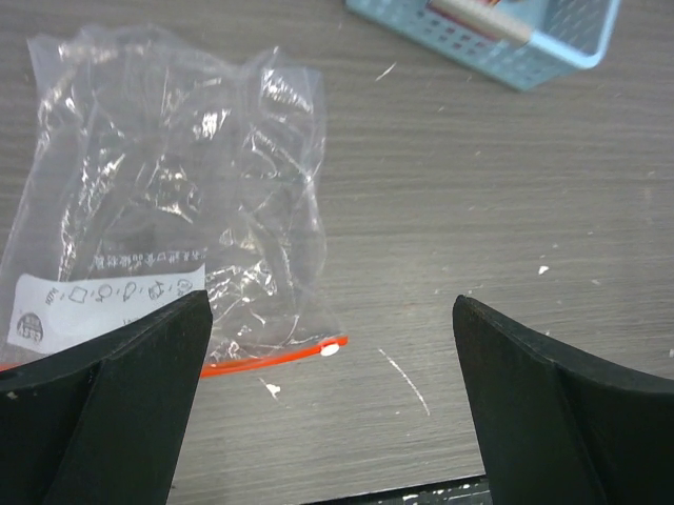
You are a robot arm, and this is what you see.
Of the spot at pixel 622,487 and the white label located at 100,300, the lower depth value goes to the spot at pixel 622,487.
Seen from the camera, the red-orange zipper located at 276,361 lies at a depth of 12.6 inches.
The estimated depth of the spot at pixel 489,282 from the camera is 15.3 inches.
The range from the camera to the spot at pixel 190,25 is 13.0 inches.
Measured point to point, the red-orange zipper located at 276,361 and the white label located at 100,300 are 5.2 inches apart.
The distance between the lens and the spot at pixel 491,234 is 15.4 inches.
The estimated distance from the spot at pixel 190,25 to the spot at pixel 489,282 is 13.4 inches.
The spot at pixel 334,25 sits 14.0 inches from the camera.
